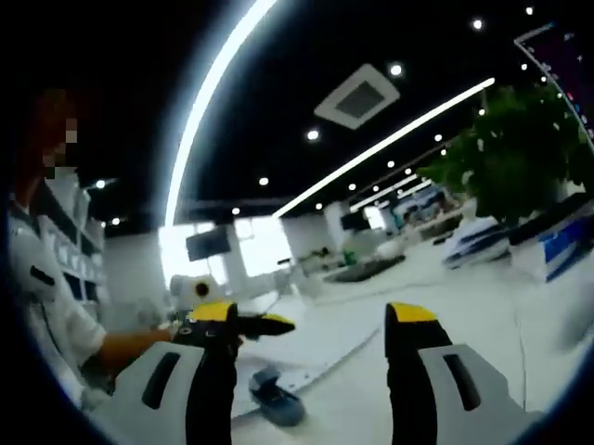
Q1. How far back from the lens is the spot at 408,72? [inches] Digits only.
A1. 73.2

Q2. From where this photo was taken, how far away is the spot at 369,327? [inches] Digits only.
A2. 9.8

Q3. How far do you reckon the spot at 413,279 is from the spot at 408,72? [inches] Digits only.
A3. 109.1

